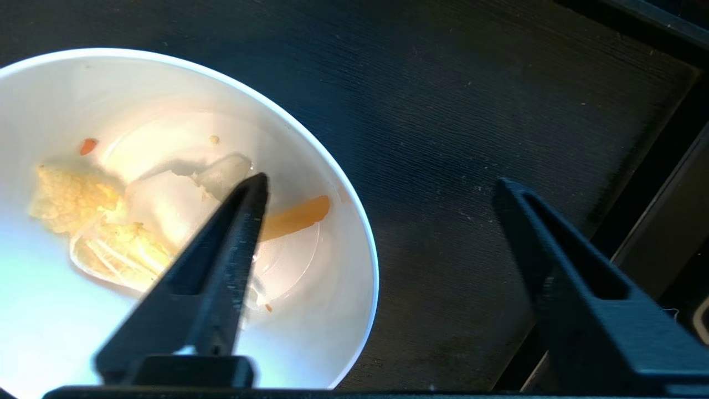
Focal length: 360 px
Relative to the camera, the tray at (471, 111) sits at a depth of 0.13 meters.
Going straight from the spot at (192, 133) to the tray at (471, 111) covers 0.09 meters.
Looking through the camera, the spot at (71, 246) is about 0.11 meters away.
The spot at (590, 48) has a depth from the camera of 0.12 meters.
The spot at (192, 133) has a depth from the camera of 0.11 meters.
